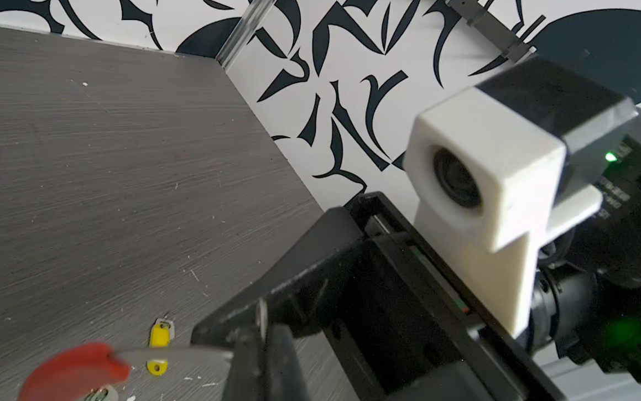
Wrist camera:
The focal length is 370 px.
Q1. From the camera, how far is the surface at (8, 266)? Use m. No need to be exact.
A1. 0.33 m

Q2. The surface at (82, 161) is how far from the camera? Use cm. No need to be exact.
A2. 44 cm

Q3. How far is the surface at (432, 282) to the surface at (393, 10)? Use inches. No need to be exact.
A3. 28 in

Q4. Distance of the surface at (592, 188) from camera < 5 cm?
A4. No

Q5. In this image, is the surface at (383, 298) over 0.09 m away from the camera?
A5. Yes

